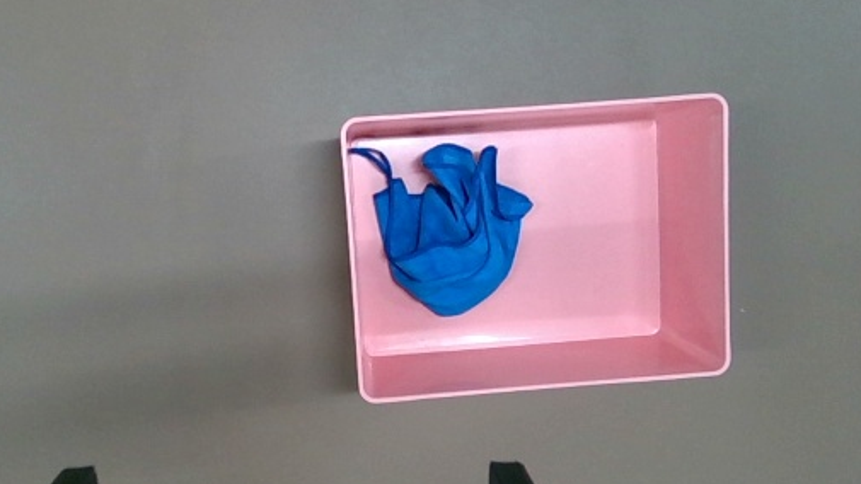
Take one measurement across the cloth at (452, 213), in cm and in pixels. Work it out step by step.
Physical span ≈ 15.3 cm
Edges: (431, 149), (482, 301)
Apparent span = √((482 - 431)² + (301 - 149)²) = 160 px
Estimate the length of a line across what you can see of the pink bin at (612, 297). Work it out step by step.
Physical span ≈ 33.9 cm
Edges: (351, 261), (727, 236)
Apparent span = √((727 - 351)² + (261 - 236)²) = 377 px
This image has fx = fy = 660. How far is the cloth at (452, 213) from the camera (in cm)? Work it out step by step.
Distance from the camera = focal length · physical span / apparent span = 660 · 15.3 / 160 = 63.1 cm
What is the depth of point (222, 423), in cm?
66.6
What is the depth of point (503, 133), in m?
0.640
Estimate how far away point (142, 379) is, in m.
0.659
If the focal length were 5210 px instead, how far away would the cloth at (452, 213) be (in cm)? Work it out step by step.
Distance from the camera = focal length · physical span / apparent span = 5210 · 15.3 / 160 = 498.2 cm
